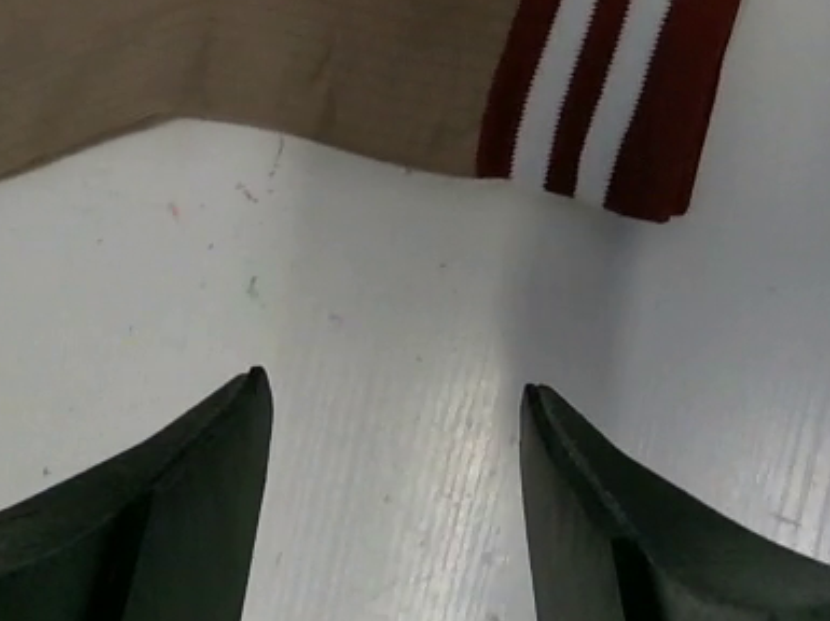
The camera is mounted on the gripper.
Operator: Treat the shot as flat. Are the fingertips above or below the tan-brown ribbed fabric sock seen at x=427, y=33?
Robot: below
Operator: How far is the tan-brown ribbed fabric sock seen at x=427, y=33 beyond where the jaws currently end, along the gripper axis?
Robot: 5.4 in
